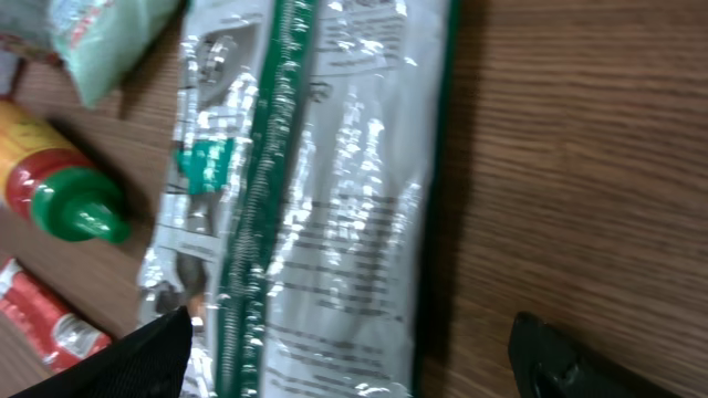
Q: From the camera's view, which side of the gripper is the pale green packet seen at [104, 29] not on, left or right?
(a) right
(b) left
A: a
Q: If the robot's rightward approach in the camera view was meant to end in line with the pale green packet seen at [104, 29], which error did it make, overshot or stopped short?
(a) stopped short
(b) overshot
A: b
